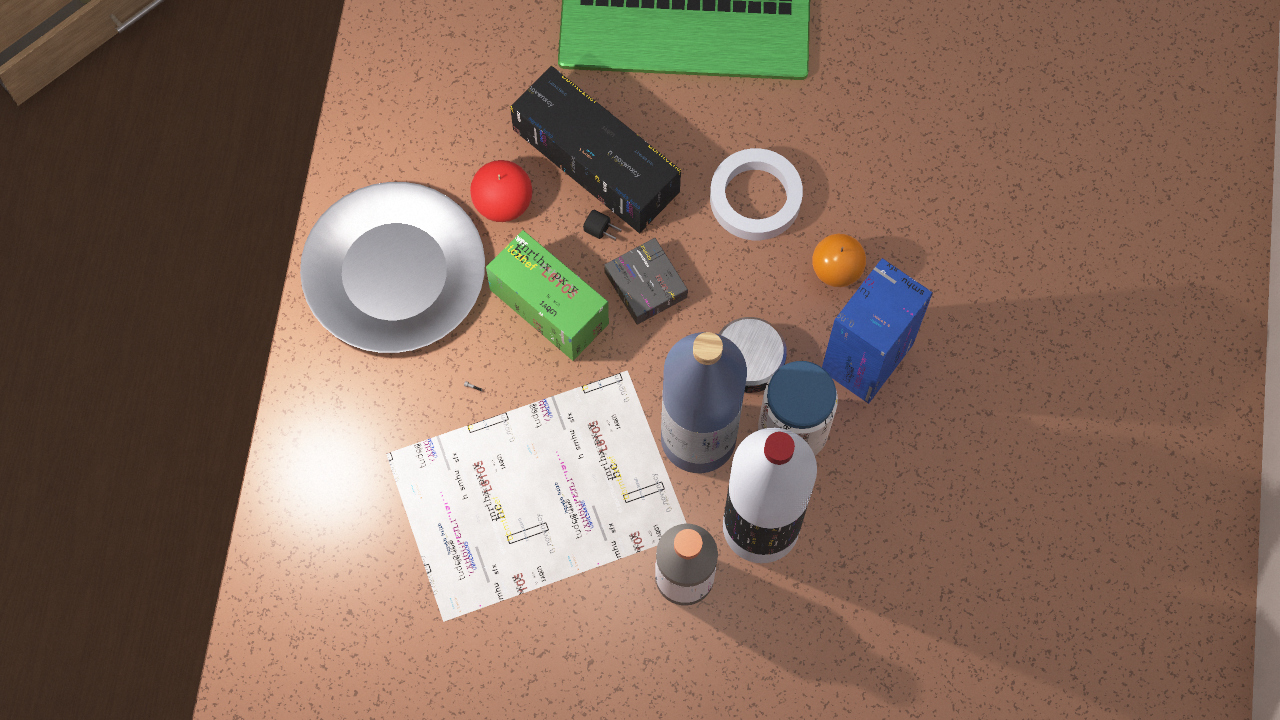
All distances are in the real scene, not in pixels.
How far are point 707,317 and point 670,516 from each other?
0.812 ft

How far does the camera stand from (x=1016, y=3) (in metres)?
2.567

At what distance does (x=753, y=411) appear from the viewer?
7.830ft

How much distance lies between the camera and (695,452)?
2.285m

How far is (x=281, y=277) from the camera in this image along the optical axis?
131.77 inches

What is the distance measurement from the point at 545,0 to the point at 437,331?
465 millimetres

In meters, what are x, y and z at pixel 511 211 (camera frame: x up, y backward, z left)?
(0.175, -2.419, 0.152)

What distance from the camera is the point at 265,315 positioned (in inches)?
130.89

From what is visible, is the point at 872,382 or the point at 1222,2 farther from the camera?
the point at 1222,2

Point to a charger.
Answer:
[598,225]

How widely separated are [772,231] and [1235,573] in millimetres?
662

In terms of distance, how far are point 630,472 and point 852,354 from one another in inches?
11.48

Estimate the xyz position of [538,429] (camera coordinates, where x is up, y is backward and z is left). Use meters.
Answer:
(-0.081, -2.378, 0.118)

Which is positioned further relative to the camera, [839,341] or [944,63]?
[944,63]

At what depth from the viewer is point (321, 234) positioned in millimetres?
2441

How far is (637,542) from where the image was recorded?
233.4 centimetres

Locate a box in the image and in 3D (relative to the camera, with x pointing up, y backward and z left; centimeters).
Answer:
[875,330], at (3.2, -223.8, -25.7)

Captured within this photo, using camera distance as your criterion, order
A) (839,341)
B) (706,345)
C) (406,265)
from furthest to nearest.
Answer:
(406,265) > (839,341) > (706,345)

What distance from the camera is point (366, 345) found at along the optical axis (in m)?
2.391
